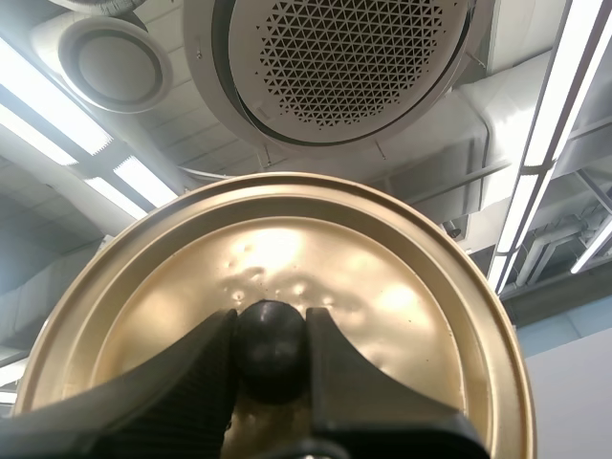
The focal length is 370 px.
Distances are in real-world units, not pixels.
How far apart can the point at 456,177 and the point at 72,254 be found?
2570mm

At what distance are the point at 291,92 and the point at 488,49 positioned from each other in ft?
4.41

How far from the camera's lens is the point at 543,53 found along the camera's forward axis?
2078 millimetres

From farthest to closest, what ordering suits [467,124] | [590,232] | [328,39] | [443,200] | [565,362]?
[590,232]
[443,200]
[467,124]
[328,39]
[565,362]

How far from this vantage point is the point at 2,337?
7.459 feet

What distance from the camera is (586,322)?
466.7 cm

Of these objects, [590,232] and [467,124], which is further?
[590,232]

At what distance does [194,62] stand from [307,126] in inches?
18.42

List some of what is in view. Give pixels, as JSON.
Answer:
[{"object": "lid", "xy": [382, 288]}]

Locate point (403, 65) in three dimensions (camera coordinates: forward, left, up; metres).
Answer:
(1.283, -0.312, 0.566)

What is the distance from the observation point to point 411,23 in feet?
3.80

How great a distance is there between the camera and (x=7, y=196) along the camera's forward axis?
217.8cm

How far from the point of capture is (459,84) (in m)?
2.14

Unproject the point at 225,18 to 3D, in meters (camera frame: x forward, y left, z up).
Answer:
(1.004, 0.239, 0.572)

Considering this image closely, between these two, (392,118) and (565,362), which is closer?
(565,362)

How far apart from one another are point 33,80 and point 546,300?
5600 mm

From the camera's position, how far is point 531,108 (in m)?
1.95

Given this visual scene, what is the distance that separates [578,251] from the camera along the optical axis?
4.32 m
